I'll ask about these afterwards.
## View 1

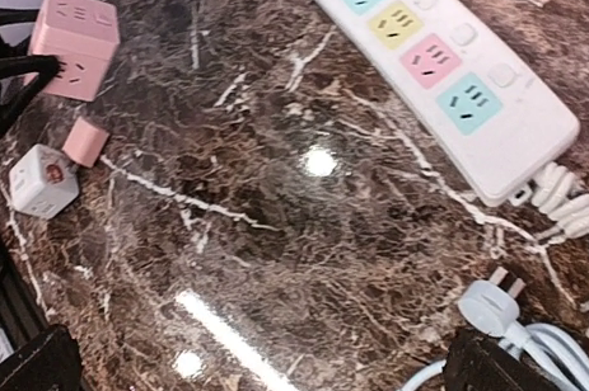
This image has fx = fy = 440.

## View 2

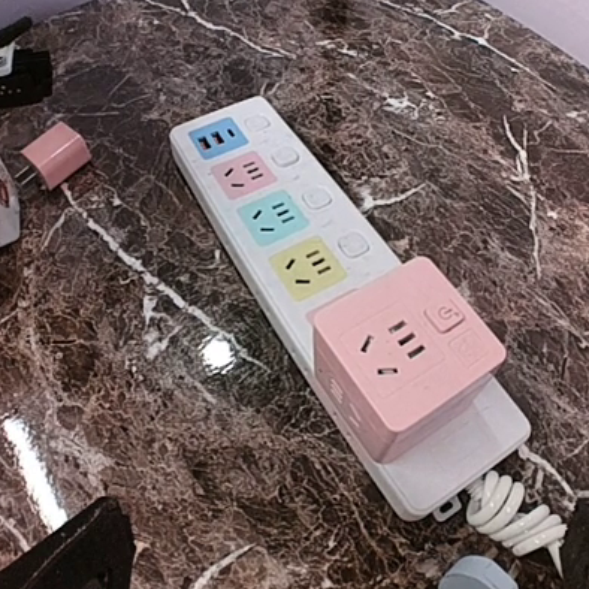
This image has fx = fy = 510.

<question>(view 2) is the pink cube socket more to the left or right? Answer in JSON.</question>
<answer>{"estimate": "right"}</answer>
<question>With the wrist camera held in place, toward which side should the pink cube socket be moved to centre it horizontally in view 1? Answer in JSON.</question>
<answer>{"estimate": "right"}</answer>
